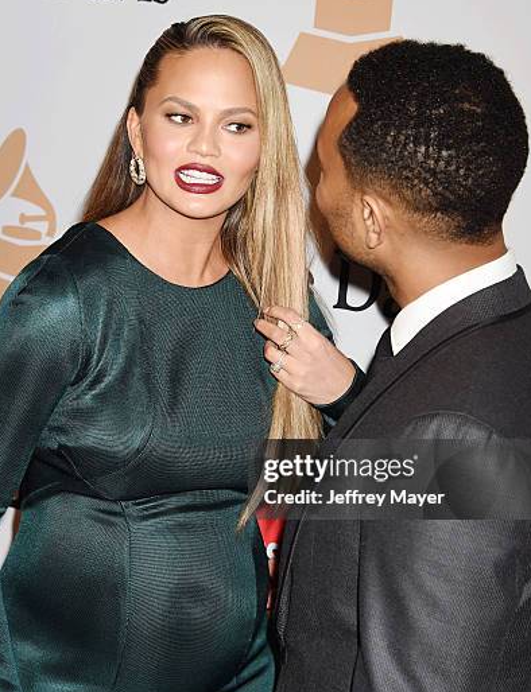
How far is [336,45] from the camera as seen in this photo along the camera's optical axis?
2.10 m

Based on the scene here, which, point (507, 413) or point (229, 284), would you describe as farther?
point (229, 284)

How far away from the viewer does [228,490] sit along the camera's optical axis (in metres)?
1.63

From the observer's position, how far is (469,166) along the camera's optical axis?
1.20 m

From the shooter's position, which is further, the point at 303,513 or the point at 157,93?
the point at 157,93

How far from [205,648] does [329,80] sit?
1156 mm

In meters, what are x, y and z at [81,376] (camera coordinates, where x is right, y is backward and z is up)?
(-0.26, -1.49, -0.04)

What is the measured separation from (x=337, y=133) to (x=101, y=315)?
432 mm

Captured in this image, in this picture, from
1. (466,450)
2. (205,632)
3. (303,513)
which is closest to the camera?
(466,450)

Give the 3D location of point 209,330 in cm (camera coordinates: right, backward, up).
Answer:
(-9, -164, 2)

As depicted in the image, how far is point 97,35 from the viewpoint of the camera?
7.04ft

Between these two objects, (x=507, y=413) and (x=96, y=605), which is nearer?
(x=507, y=413)

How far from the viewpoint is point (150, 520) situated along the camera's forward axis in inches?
60.9

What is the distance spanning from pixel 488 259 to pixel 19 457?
0.70 m

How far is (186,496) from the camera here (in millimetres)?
1583

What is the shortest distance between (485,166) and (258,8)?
107 centimetres

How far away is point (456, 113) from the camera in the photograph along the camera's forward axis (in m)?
1.20

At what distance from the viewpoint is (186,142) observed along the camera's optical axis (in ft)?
5.13

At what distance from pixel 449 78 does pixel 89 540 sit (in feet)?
2.71

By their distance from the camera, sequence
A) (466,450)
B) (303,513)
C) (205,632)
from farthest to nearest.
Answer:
(205,632), (303,513), (466,450)

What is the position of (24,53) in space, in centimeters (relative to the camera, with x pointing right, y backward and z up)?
(-51, -218, 62)

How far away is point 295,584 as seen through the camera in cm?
130

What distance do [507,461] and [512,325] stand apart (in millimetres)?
192
